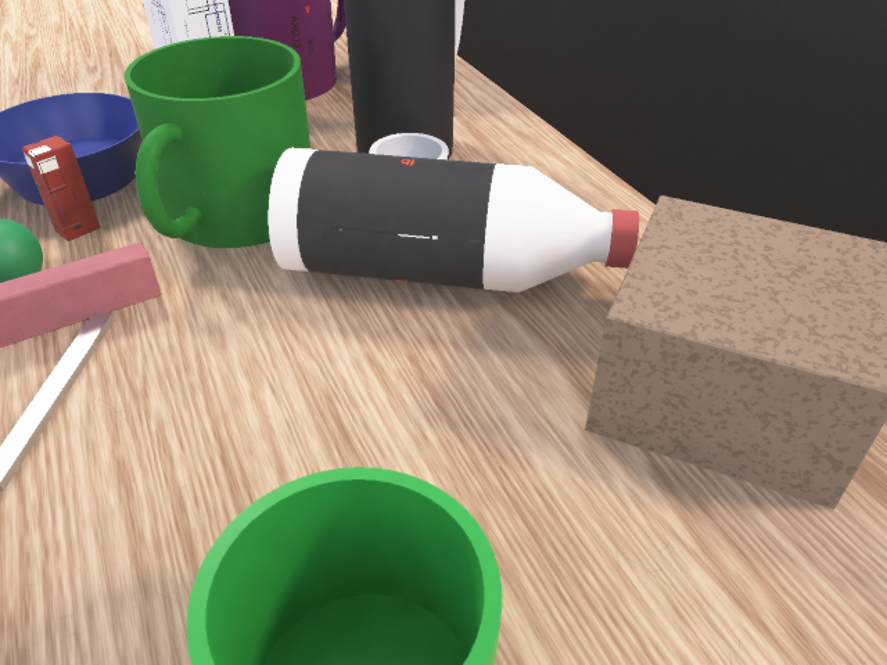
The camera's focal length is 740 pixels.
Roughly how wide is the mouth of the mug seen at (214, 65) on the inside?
9 cm.
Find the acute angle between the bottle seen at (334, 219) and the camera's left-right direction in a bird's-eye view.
9°.
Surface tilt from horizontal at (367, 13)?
90°.
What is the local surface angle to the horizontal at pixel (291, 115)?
90°.
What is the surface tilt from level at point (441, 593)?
89°.
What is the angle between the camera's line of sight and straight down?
49°.
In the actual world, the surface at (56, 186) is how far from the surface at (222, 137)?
11 cm.
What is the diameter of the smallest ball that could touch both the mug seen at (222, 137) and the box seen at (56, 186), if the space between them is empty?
4 cm.
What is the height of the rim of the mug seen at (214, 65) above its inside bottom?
8 cm.
